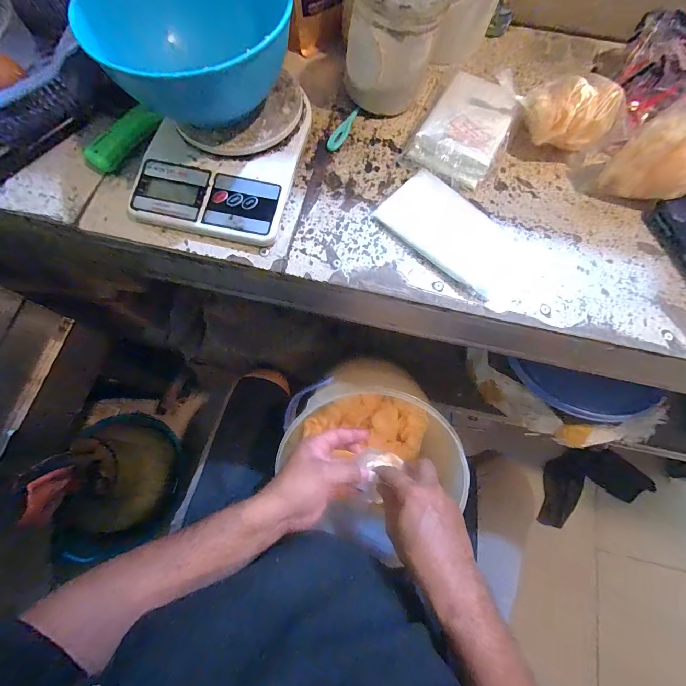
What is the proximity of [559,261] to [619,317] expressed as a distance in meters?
0.077

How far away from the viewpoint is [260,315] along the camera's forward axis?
627 millimetres

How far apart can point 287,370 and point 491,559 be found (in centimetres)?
46.9

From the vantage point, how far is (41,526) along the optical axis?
0.537 m

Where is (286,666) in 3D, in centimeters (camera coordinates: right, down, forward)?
(-3.6, 20.7, 20.8)

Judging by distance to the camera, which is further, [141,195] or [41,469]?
[41,469]

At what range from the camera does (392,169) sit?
360 mm

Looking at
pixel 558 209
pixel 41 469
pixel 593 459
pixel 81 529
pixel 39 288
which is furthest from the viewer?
pixel 593 459

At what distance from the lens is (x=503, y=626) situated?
28.1 cm

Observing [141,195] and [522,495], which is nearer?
[141,195]

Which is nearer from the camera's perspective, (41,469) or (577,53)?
(577,53)

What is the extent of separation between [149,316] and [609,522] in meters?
1.435

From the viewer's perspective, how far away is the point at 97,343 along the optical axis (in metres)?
0.596

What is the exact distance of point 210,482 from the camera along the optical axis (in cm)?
49.4

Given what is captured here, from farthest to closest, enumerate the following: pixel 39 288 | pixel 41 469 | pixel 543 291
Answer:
pixel 41 469 > pixel 39 288 > pixel 543 291

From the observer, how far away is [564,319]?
1.017ft

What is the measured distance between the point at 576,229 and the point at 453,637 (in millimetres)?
404

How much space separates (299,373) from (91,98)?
47.8cm

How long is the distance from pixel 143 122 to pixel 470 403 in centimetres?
67.5

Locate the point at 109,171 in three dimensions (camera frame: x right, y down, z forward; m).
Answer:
(-0.246, -0.181, 0.343)

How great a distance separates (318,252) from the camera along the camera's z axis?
327 millimetres

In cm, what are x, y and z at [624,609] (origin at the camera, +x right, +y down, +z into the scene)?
(83.2, 78.8, 96.1)

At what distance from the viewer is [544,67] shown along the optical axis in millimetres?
411
